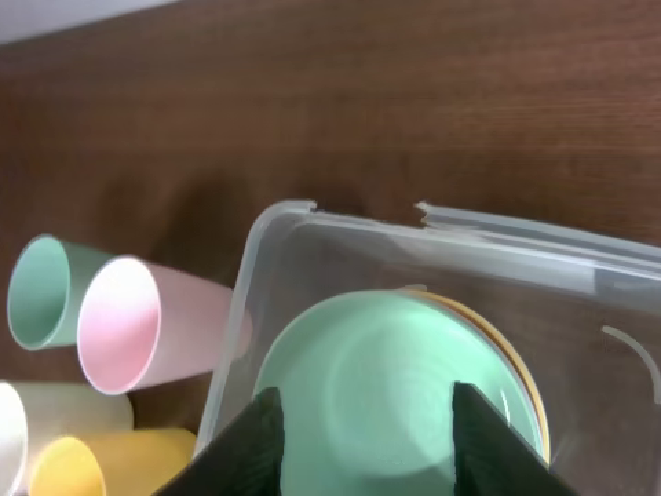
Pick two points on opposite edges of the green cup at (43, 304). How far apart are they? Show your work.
True span ≈ 7.7 cm
Opposite edges: (26, 347), (70, 244)
Span in the image = √((70 - 26)² + (347 - 244)²) = 112 px
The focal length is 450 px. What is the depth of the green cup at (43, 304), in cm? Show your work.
Distance = focal length × true span / span in the image = 450 × 7.7 / 112 = 30.9 cm
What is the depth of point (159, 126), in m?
0.41
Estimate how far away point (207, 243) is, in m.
0.35
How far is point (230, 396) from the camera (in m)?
0.20
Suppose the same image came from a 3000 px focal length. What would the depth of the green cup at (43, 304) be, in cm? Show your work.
Distance = focal length × true span / span in the image = 3000 × 7.7 / 112 = 206.2 cm
